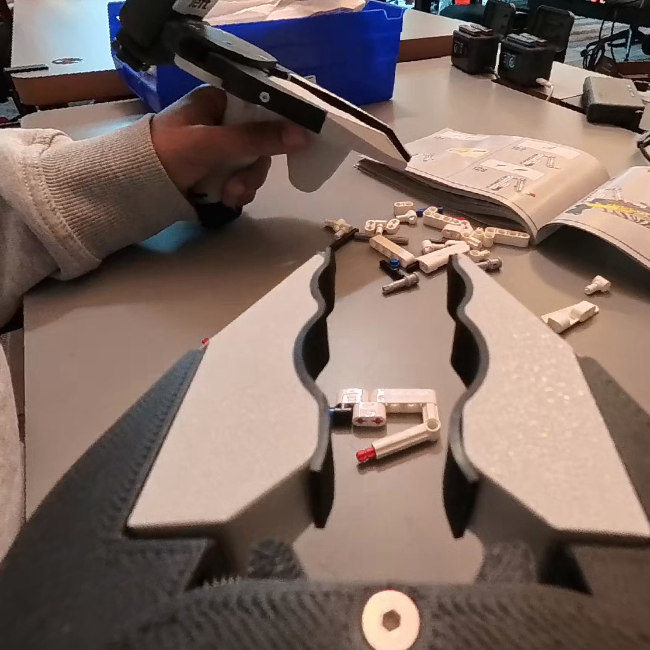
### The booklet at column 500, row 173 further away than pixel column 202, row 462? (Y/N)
Y

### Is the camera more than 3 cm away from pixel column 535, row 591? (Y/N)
Y

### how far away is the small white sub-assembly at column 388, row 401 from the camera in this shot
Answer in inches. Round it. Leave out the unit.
9

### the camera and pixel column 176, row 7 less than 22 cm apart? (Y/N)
N

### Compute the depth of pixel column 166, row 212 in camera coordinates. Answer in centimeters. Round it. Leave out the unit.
32

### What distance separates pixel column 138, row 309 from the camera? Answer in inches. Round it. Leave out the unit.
12

